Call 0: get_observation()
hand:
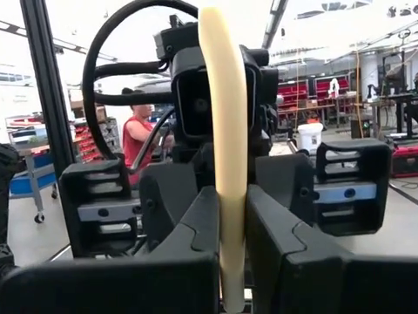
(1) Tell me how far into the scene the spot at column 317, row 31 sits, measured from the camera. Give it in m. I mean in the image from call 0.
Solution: 5.34m.
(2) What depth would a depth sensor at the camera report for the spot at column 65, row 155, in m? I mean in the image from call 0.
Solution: 0.55m.
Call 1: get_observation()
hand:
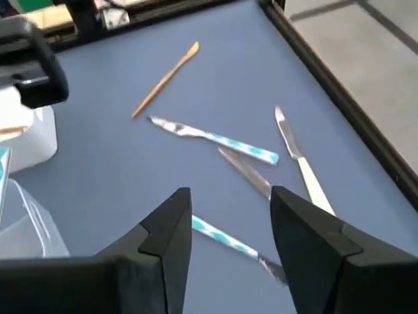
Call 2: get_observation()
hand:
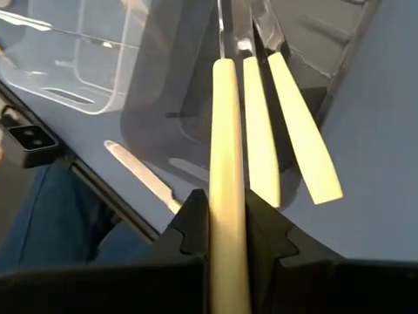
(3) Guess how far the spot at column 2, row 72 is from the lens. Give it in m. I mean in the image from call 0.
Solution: 3.75m.
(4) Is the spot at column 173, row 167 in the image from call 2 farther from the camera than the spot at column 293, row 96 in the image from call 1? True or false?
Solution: False.
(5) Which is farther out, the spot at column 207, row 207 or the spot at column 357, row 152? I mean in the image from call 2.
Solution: The spot at column 357, row 152.
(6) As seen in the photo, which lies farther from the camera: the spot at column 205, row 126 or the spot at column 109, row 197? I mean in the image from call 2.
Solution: The spot at column 109, row 197.
